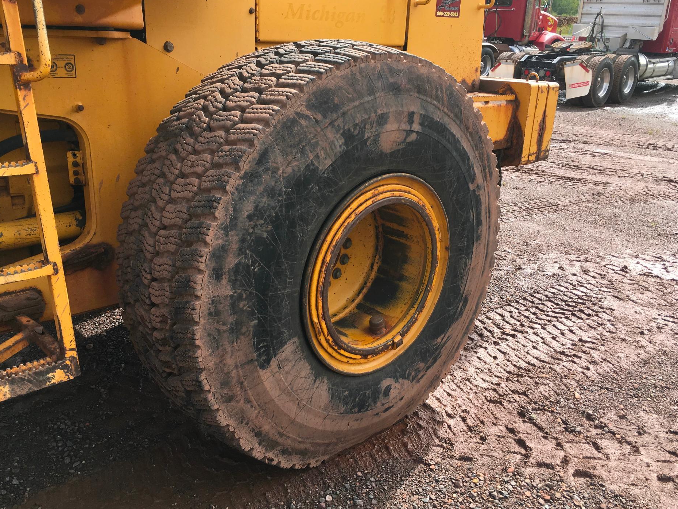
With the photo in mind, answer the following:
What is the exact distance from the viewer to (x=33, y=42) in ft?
6.80

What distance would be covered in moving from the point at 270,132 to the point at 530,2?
662 inches

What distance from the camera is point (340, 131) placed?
81.8 inches

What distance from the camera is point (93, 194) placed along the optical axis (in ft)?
7.76

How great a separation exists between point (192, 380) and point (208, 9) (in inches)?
60.0

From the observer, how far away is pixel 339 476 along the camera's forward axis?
2.54 meters

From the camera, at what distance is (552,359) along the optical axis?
3.56 metres

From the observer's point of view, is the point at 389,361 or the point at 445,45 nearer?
the point at 389,361

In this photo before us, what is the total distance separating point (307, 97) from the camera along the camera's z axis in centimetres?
200

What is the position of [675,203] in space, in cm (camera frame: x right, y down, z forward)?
(361, -55, 668)

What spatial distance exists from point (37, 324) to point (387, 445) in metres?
1.53

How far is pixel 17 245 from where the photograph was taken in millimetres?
2283

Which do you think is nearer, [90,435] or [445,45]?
[90,435]

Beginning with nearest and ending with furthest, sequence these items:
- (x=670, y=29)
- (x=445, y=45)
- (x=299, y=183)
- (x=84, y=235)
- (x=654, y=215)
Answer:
1. (x=299, y=183)
2. (x=84, y=235)
3. (x=445, y=45)
4. (x=654, y=215)
5. (x=670, y=29)

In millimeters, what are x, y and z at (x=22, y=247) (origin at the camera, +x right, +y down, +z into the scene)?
(-1227, -27, 2378)

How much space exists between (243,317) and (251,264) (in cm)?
17

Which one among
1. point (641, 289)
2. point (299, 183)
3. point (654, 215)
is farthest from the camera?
point (654, 215)

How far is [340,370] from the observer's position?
230 cm

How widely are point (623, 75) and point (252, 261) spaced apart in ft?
48.3

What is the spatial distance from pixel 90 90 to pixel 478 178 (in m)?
1.59

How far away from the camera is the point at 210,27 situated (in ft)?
8.37

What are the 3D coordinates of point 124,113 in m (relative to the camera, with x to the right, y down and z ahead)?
(-0.82, -0.54, 2.36)

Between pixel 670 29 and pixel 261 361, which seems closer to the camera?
pixel 261 361
